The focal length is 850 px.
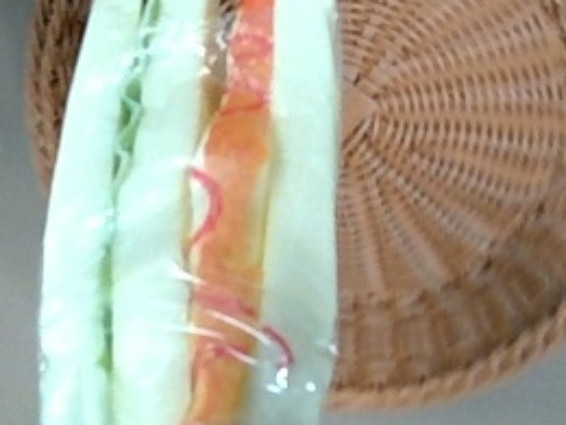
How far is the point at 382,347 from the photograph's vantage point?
17.17 inches

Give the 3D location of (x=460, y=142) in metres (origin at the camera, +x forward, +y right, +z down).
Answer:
(0.405, 0.084, -0.034)

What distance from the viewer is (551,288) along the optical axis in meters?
0.40

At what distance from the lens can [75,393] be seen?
0.11 m

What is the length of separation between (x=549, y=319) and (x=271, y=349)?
0.30m

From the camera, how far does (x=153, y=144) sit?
12.9 cm

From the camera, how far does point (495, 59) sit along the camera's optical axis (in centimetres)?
38.8

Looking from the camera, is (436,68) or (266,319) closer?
(266,319)

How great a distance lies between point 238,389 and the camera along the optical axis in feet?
0.37

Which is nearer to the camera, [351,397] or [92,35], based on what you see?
[92,35]

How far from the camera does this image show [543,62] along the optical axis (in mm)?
386

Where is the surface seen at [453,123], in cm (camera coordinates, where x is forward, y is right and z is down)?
(40.2, 8.1, -4.3)

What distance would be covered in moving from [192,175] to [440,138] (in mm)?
296

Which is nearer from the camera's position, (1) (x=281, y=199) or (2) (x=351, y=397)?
(1) (x=281, y=199)

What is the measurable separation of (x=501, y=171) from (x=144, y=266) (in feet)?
1.03

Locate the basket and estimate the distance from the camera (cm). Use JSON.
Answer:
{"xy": [506, 114], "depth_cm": 39.7}

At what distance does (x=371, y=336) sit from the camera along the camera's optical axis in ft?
1.45

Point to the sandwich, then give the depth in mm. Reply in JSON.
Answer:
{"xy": [190, 290], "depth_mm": 117}

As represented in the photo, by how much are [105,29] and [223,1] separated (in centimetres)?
27.2
